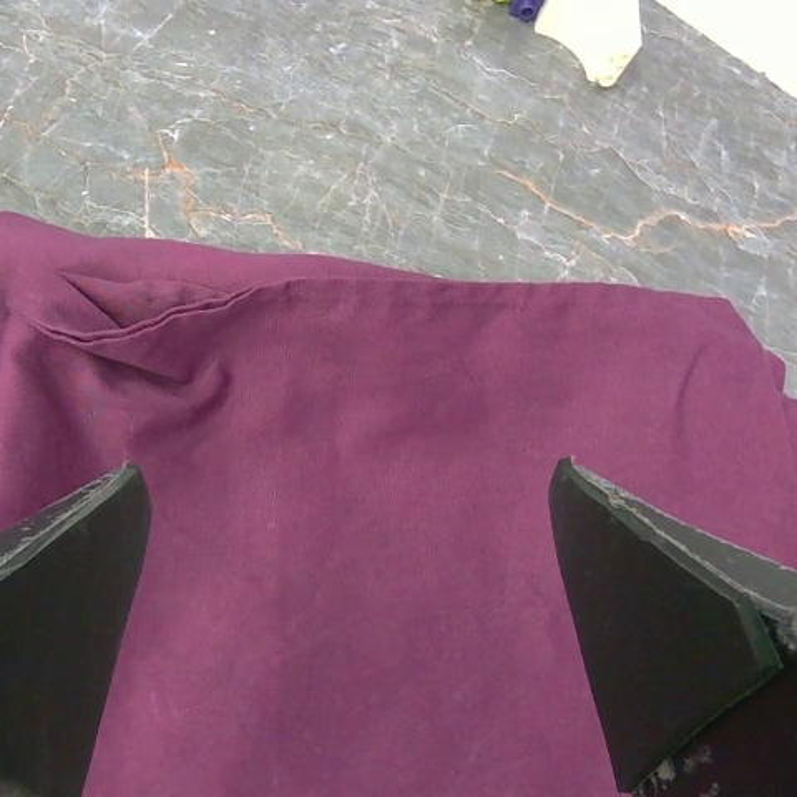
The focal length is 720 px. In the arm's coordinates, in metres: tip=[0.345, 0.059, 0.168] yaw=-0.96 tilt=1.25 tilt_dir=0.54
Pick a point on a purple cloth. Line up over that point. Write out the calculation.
Purple cloth: pixel (346, 405)
Spot straight below the gripper: (289, 552)
Offset right in the picture ≈ 0.018 m
Offset up in the picture ≈ 0.051 m
Picture right, in the arm's axes = (cos(yaw), sin(yaw)) = (cos(-0.96), sin(-0.96)) = (0.574, -0.819)
Picture up, in the arm's axes = (-sin(yaw), cos(yaw)) = (0.819, 0.574)
Move = offset right · picture right + offset up · picture up = 0.018 · (0.574, -0.819) + 0.051 · (0.819, 0.574) = (0.052, 0.015) m
Target = tip + move = (0.345, 0.059) + (0.052, 0.015) = (0.397, 0.074) m
Distance to move = √(0.052² + 0.015²) = 0.054 m
Lined up before moving (within 0.02 m)? 0.054 ≥ 0.02, so no
